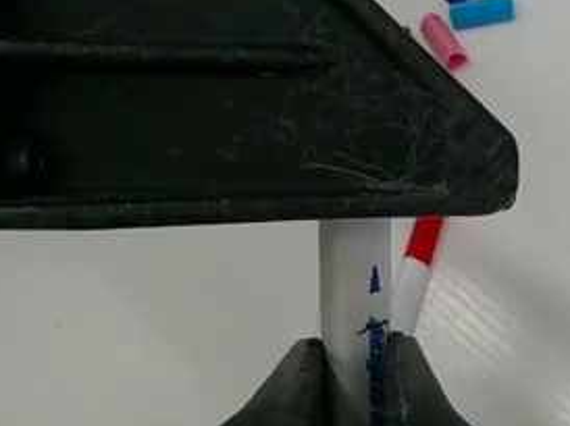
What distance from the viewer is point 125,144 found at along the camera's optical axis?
122mm

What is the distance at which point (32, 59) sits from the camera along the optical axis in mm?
115

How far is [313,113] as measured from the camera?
12.3cm

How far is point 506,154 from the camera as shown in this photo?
12.5cm

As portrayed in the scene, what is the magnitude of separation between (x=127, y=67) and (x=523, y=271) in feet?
0.82

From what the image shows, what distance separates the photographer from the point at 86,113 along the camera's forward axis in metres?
0.12

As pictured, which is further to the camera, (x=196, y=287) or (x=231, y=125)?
(x=196, y=287)

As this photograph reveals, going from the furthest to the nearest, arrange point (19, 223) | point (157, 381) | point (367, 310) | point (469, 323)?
point (157, 381) > point (469, 323) > point (367, 310) > point (19, 223)

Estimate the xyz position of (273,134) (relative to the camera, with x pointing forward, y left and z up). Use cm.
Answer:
(12.3, 0.1, 1.2)

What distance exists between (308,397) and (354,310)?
25mm

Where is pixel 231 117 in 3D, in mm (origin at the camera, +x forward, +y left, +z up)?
(122, 7, 14)

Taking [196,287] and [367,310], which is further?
[196,287]

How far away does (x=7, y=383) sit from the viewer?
421mm

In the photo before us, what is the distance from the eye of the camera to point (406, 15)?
1.365 ft

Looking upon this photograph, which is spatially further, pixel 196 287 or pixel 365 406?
pixel 196 287

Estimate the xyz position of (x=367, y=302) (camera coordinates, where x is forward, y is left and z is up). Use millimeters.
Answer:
(134, -14, -15)

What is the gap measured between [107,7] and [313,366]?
60mm

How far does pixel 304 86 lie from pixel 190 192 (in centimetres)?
2.3

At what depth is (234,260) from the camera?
39.7 cm

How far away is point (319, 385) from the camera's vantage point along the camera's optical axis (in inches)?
4.83

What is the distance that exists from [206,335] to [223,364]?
1.8 centimetres

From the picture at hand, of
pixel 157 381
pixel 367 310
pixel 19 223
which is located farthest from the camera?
pixel 157 381

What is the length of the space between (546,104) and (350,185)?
266 mm
